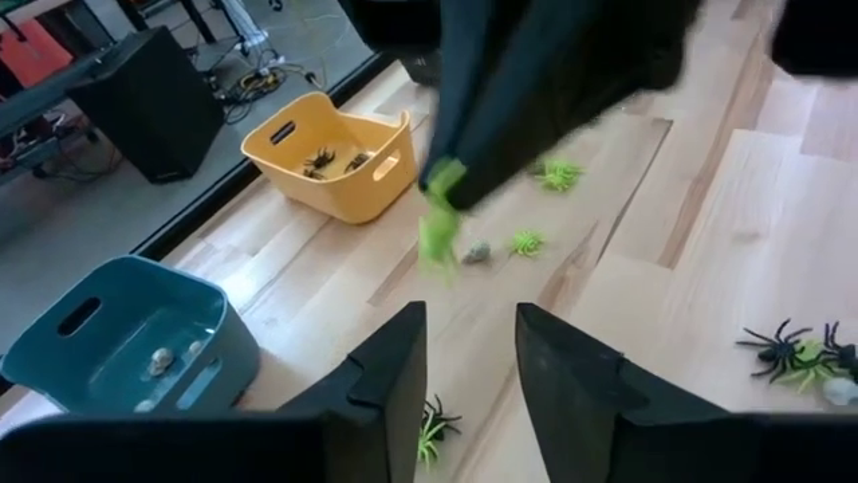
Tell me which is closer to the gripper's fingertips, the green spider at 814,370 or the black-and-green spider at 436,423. The black-and-green spider
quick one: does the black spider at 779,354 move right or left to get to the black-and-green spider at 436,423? Left
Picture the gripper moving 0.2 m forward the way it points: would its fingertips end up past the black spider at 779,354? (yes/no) Yes
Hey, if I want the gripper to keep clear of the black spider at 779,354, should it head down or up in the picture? Up
